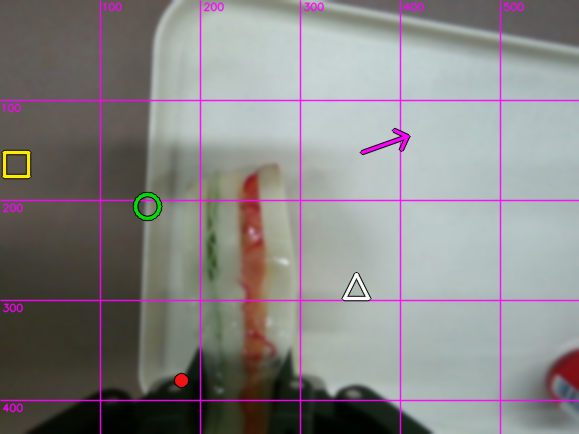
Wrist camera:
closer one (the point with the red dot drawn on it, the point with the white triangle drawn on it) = The point with the red dot drawn on it.
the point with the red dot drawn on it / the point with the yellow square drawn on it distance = 17.6 centimetres.
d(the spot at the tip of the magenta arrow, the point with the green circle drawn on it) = 15.4 centimetres.
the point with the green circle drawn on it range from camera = 20.5 centimetres.
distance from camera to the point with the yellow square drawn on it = 20.6 centimetres.
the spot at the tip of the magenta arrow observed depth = 19.6 centimetres.
